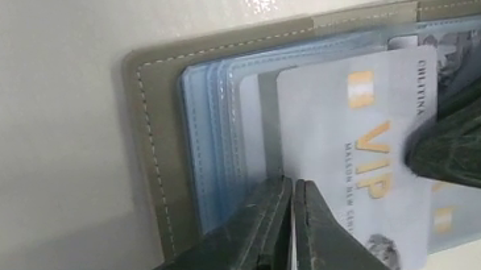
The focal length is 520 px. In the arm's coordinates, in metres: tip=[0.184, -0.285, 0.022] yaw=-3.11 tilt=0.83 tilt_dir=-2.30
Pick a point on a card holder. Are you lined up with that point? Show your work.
Card holder: at (156, 137)
Spot straight below the gripper: (260, 167)
Gap right in the picture ≈ -0.032 m
Gap up in the picture ≈ 0.017 m
Picture right, in the arm's axes = (cos(yaw), sin(yaw)) = (cos(-3.11), sin(-3.11)) = (-1.000, -0.032)
Picture up, in the arm's axes = (-sin(yaw), cos(yaw)) = (0.032, -1.000)
Move = gap right × picture right + gap up × picture up = -0.032 × (-1.000, -0.032) + 0.017 × (0.032, -1.000) = (0.033, -0.016) m
New position = tip + move = (0.184, -0.285) + (0.033, -0.016) = (0.217, -0.301) m
Distance to move = √(0.033² + (-0.016)²) = 0.037 m
Lined up (within 0.02 m)? 0.037 ≥ 0.02, so no
